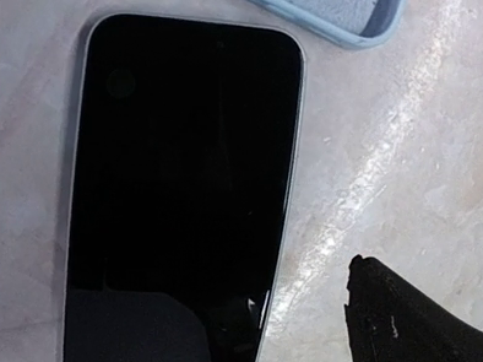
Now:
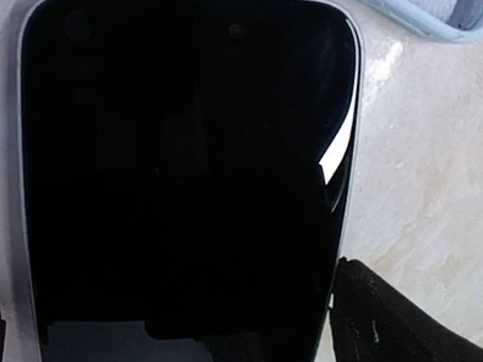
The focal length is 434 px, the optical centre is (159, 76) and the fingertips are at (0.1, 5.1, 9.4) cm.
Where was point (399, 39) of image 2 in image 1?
[324, 48]
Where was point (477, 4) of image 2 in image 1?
[386, 20]
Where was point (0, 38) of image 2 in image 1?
[54, 41]
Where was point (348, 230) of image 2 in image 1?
[292, 190]
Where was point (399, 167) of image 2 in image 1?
[327, 141]
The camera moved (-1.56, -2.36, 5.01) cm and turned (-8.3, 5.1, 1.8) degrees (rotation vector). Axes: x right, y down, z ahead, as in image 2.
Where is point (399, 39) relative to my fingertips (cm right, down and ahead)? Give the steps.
In image 1: (324, 48)
Lens distortion: too large to triangulate
Depth ~ 9.5 cm
Right of the camera ~ 5.9 cm
Down from the camera ~ -0.9 cm
From the fingertips = (right, down, depth) - fingertips = (5.9, -0.9, 9.5) - (0.1, 5.1, 9.4) = (5.8, -6.0, 0.1) cm
Between the fingers? no
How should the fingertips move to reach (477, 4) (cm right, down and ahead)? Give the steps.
In image 1: (386, 20)
Lens distortion: too large to triangulate
Depth ~ 8.9 cm
Right of the camera ~ 8.1 cm
Down from the camera ~ -1.9 cm
From the fingertips = (right, down, depth) - fingertips = (8.1, -1.9, 8.9) - (0.1, 5.1, 9.4) = (8.0, -7.0, -0.5) cm
Between the fingers? no
